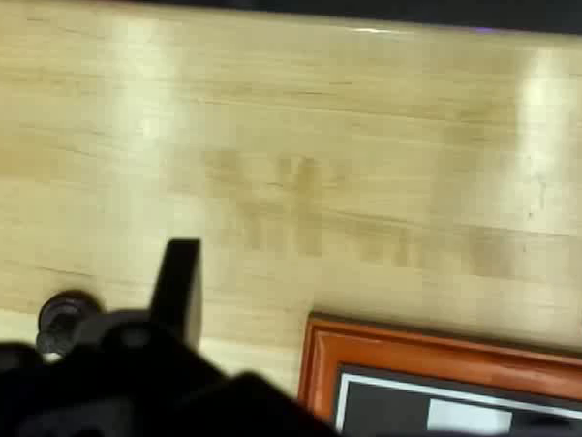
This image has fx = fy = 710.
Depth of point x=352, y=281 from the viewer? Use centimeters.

38.4

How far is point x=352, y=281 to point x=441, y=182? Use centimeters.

7.0

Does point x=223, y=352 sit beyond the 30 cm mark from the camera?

Yes.

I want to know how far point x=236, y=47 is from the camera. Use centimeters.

37.2

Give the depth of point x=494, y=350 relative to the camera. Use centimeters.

36.8

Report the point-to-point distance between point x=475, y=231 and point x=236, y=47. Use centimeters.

15.8

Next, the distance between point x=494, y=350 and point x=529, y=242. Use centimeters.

5.8

